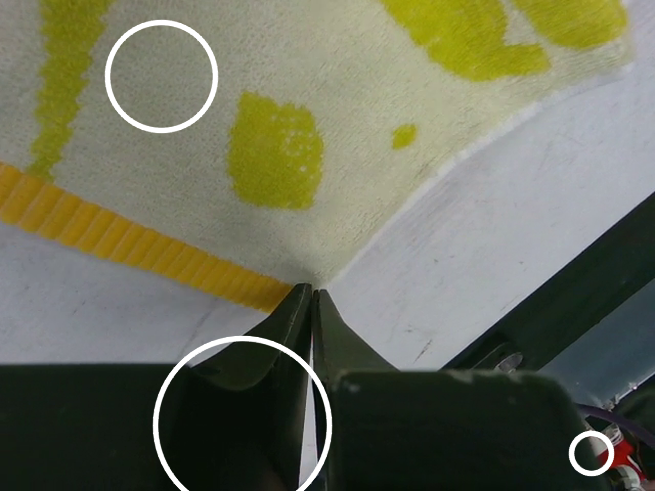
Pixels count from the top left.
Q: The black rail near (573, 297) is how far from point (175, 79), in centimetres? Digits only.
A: 28.9
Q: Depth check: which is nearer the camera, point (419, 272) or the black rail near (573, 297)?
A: point (419, 272)
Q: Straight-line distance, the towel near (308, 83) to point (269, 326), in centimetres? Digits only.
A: 6.5
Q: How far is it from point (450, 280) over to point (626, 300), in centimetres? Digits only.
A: 23.8
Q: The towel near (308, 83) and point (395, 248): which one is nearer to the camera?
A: towel near (308, 83)
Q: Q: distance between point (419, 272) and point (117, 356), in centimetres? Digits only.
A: 12.5
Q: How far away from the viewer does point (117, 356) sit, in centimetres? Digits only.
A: 13.7
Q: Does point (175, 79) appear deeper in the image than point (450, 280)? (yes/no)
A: no
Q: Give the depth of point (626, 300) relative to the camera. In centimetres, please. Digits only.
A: 33.5
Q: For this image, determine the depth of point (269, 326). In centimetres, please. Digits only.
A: 10.2
